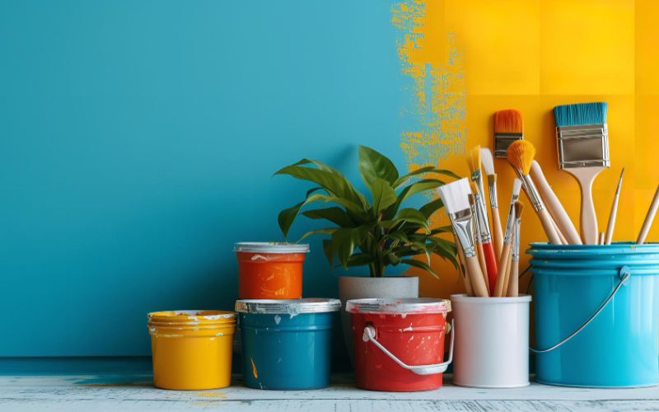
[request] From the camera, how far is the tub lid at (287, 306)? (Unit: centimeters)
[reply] Somewhere near 128.4 cm.
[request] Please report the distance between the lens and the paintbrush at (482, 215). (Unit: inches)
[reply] Estimated at 53.3 in.
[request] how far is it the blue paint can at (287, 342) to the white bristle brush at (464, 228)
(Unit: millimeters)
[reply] I get 237 mm.
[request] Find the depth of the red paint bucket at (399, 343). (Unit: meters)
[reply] It's 1.284 m away.
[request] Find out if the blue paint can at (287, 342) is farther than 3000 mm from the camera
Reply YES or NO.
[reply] NO
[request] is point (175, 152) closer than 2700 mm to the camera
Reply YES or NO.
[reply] YES
